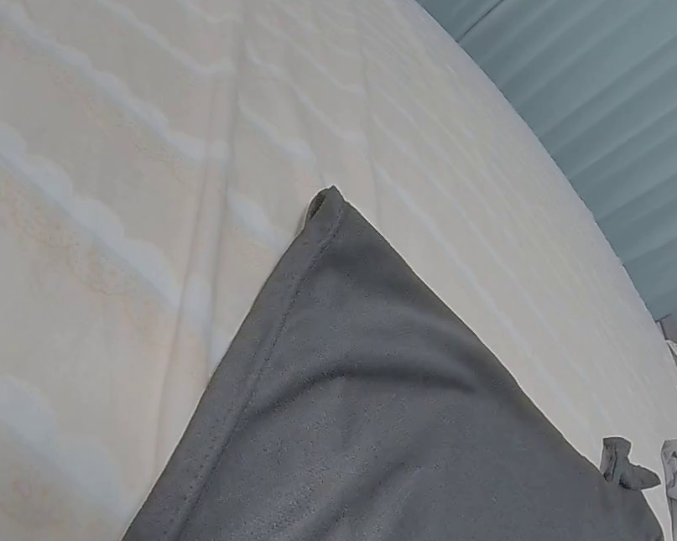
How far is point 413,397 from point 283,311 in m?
0.080

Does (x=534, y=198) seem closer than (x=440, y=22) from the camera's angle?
Yes

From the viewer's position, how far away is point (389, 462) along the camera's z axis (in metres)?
0.182

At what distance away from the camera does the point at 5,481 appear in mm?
92

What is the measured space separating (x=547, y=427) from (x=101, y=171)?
0.338m

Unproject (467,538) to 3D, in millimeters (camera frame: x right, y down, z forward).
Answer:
(70, 130, 189)

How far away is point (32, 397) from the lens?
11.0cm

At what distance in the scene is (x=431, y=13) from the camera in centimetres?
144.5

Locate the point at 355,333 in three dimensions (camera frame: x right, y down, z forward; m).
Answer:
(0.008, 0.030, 0.211)

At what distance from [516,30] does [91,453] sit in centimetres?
166.5

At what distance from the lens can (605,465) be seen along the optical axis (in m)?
0.393

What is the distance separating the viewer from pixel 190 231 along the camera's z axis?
191 mm

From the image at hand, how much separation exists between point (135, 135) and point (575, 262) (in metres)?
0.704

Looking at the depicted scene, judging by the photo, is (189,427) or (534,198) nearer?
(189,427)

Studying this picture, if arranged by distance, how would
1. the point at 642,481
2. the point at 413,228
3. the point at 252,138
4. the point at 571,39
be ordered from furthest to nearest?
the point at 571,39, the point at 642,481, the point at 413,228, the point at 252,138

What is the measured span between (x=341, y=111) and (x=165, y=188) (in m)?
0.209

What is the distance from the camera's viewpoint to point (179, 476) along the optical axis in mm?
123

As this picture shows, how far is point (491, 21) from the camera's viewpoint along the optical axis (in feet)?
4.566

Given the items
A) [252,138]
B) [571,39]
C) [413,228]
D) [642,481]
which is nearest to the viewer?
[252,138]

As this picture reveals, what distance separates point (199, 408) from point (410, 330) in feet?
0.435

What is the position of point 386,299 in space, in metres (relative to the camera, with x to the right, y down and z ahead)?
(0.026, 0.015, 0.239)

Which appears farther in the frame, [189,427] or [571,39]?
[571,39]

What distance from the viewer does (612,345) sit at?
2.121 ft
